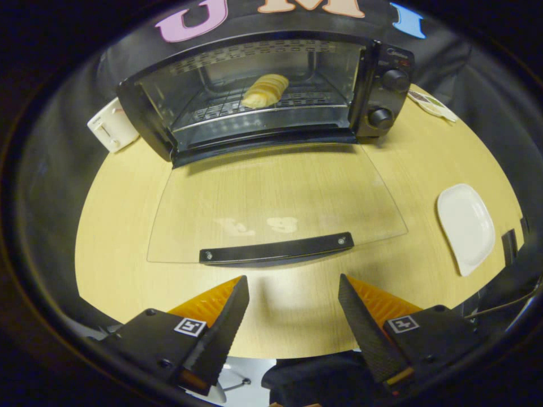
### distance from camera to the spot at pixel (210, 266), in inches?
7.0

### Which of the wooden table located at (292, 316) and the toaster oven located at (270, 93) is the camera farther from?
toaster oven

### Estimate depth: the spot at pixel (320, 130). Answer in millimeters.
226

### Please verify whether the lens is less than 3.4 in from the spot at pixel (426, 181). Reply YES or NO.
NO

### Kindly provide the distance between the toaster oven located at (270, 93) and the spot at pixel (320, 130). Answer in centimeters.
8.8

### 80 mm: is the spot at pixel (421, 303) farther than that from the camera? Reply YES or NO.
YES

